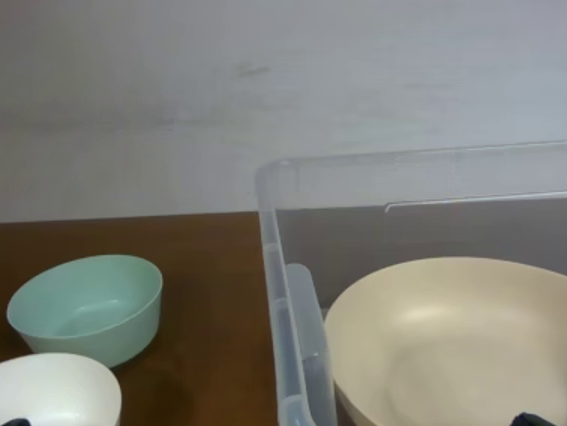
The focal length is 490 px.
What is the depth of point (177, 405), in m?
0.338
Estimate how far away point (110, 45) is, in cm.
54.2
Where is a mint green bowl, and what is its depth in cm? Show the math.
Pixel: (84, 309)
Endpoints: (19, 290), (158, 319)
Size in pixels = sqrt((158 - 19)**2 + (319 - 290)**2) = 142 px
Real size ~ 11.7 cm
Distance from the camera = focal length * real size / size in pixels = 490 * 11.7 / 142 = 40.4 cm
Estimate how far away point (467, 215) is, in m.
0.383
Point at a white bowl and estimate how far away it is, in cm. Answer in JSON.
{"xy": [51, 389], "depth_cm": 31.5}
